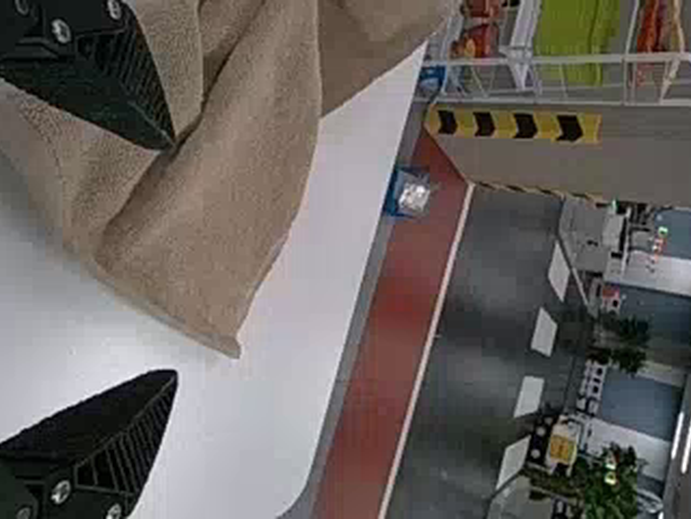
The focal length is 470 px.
distance camera to the towel at (251, 184):
34 cm
depth at pixel (385, 483):
279 cm
pixel (372, 176) depth value:
51 cm
